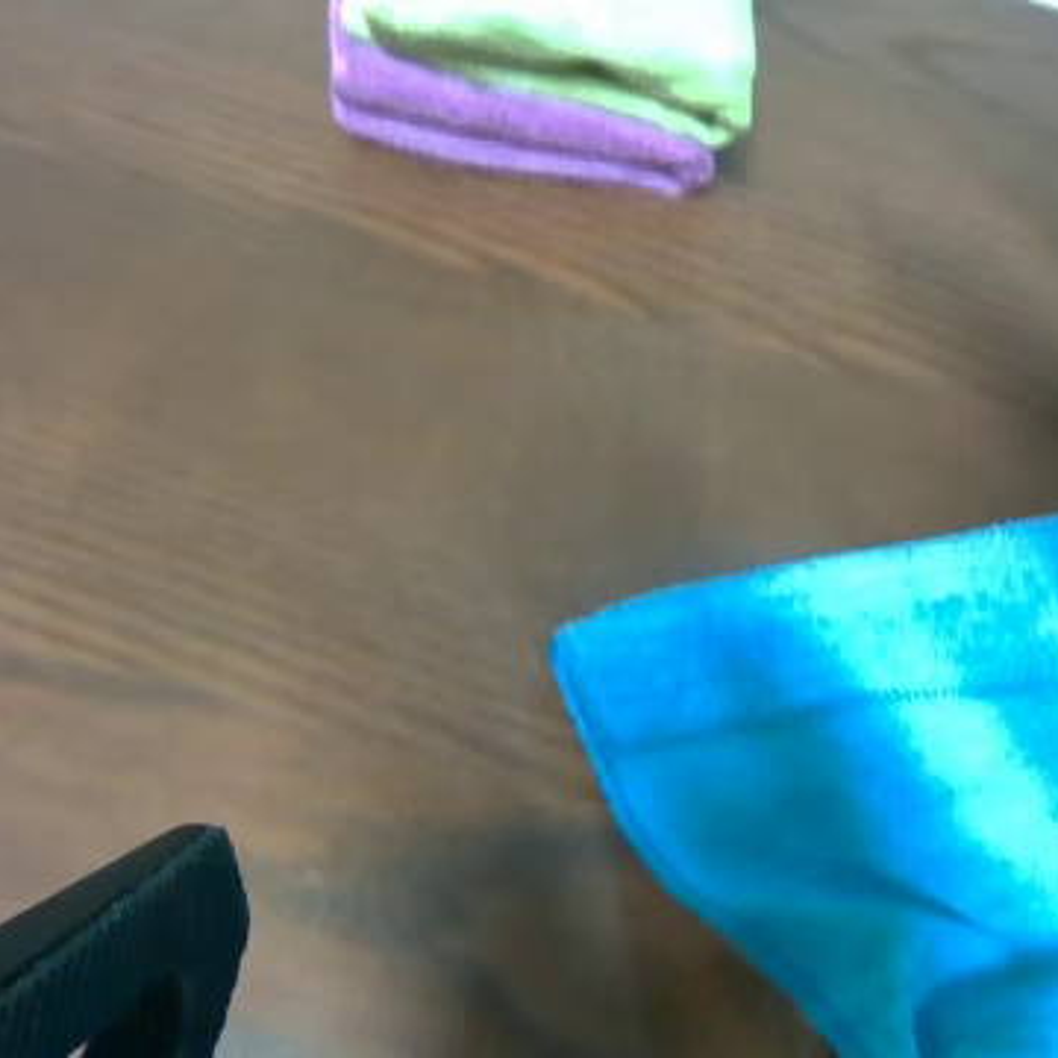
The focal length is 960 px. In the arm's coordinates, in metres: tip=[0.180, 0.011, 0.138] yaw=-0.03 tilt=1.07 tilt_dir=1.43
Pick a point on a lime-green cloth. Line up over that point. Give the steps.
Lime-green cloth: at (636, 57)
Spot straight below the gripper: (520, 1042)
Gap right in the image ≈ 0.009 m
Gap up in the image ≈ 0.313 m
Image right, in the arm's axes = (cos(yaw), sin(yaw)) = (cos(-0.03), sin(-0.03)) = (1.000, -0.030)
Image up, in the arm's axes = (-sin(yaw), cos(yaw)) = (0.030, 1.000)
Move = gap right · image right + gap up · image up = 0.009 · (1.000, -0.030) + 0.313 · (0.030, 1.000) = (0.018, 0.313) m
Target = tip + move = (0.180, 0.011) + (0.018, 0.313) = (0.198, 0.324) m
Length of the move = √(0.018² + 0.313²) = 0.314 m
Lined up already (within 0.02 m)? 0.314 ≥ 0.02, so no
